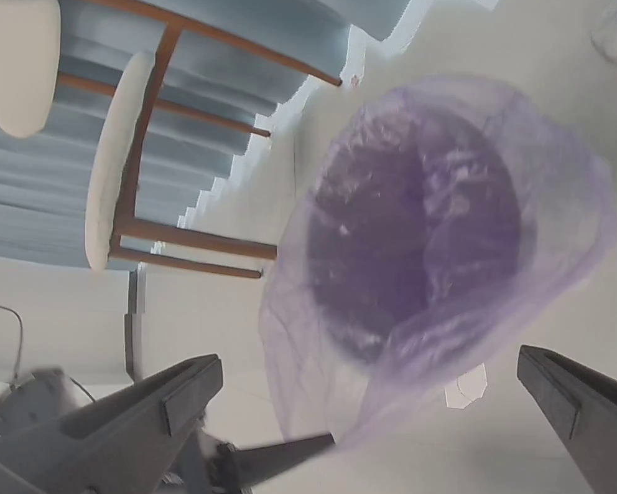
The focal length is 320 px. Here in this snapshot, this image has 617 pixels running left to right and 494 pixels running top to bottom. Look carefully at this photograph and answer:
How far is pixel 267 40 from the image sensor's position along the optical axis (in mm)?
565

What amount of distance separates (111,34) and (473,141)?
30.32 inches

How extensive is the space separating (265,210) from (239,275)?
0.658 feet

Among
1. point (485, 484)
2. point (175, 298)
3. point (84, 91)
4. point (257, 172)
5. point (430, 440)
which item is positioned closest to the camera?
point (485, 484)

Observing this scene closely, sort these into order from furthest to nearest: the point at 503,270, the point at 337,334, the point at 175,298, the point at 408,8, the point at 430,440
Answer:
the point at 175,298 > the point at 408,8 > the point at 430,440 > the point at 337,334 > the point at 503,270

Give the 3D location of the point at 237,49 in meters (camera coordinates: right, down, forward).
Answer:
(-0.177, -0.439, 0.658)

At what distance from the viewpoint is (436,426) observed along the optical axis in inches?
17.38

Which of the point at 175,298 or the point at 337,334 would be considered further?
the point at 175,298

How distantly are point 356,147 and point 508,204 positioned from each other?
15.4 centimetres

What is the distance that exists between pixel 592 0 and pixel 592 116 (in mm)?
180

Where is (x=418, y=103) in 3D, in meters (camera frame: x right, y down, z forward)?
(0.079, -0.106, 0.214)

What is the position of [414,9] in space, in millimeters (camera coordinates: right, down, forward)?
(194, -470, 510)

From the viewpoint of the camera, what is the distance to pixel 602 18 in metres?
0.216

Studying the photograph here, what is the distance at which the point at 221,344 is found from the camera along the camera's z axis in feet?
3.973

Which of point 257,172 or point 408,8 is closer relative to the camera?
point 408,8

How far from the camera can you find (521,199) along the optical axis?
0.159 metres

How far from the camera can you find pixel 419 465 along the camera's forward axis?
0.462 m

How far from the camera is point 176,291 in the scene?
6.087ft

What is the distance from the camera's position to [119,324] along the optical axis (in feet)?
10.806

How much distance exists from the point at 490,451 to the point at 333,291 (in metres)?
0.330

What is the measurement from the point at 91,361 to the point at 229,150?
3270mm

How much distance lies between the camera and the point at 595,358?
0.270m

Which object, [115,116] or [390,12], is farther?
[390,12]
